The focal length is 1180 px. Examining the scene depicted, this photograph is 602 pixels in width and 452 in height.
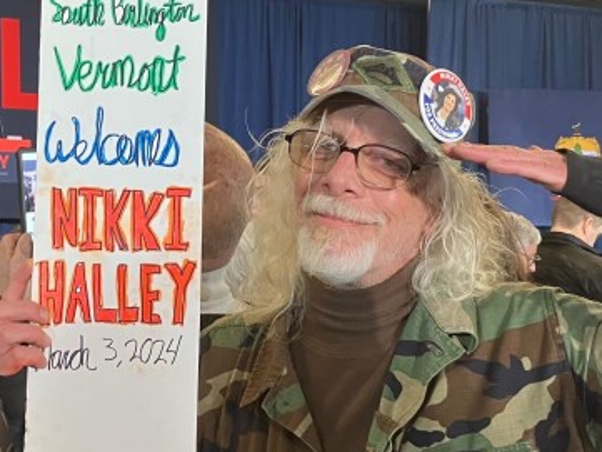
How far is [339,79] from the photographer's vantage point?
1407 mm

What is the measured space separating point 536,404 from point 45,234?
0.55 meters

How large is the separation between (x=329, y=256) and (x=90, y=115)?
0.33m

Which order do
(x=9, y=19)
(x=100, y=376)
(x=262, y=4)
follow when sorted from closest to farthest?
1. (x=100, y=376)
2. (x=9, y=19)
3. (x=262, y=4)

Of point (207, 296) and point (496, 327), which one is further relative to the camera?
point (207, 296)

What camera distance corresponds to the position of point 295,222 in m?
1.44

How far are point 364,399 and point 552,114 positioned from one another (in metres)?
6.20

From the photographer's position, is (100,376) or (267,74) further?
(267,74)

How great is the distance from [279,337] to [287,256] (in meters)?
0.11

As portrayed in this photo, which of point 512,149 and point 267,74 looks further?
point 267,74

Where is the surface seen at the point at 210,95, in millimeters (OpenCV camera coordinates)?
(-530, -763, 6939)

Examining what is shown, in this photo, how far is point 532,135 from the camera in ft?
23.6

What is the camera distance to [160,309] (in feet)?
3.99

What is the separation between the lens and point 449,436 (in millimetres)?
1271

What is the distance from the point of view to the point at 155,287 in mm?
1214

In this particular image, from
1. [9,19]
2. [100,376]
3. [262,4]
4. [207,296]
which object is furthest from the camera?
[262,4]

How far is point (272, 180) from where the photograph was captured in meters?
1.52

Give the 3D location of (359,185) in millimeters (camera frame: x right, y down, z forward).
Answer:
(66, -46, 1385)

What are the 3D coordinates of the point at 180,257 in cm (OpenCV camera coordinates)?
(-12, 3, 122)

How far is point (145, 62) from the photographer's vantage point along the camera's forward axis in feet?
3.95

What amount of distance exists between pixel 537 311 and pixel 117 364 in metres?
0.47

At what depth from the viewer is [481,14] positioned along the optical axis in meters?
7.25

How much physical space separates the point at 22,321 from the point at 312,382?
0.35m
